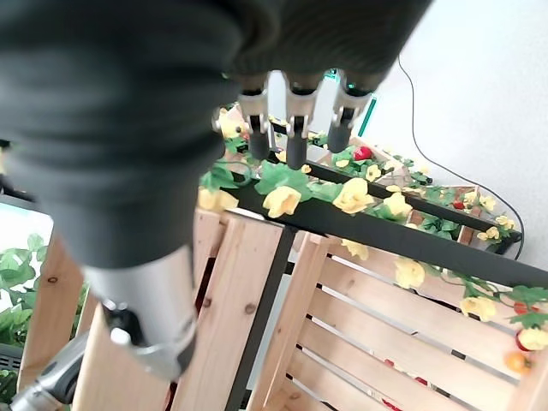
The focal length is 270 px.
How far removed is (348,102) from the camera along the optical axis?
141 millimetres

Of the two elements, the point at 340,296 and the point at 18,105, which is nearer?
the point at 18,105

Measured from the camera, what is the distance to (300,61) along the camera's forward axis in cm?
7.6

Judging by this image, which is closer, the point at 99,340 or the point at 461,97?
the point at 99,340

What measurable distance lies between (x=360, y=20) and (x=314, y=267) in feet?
1.83

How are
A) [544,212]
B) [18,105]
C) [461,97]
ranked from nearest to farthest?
[18,105] → [544,212] → [461,97]

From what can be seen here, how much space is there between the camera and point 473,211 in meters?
0.83

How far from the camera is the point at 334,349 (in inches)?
22.18

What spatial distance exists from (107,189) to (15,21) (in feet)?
0.09

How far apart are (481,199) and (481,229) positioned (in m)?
0.13

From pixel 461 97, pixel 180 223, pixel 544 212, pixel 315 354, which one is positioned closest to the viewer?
pixel 180 223

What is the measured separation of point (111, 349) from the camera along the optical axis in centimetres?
14.7

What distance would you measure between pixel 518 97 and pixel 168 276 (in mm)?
1242

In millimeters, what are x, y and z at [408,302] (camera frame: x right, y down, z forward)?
(277, 158, 508)

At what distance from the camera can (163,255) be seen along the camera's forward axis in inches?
2.62

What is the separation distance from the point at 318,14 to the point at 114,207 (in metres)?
0.06

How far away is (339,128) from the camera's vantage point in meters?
0.17

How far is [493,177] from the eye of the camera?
2.881 feet

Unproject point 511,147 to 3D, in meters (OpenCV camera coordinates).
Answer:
(0.788, -0.223, 0.846)

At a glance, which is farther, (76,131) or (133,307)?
(133,307)

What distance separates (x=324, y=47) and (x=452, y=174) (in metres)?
1.20

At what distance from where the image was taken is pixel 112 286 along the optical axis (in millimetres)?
67

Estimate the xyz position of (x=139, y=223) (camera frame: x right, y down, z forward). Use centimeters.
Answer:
(-2.6, 0.1, 5.9)
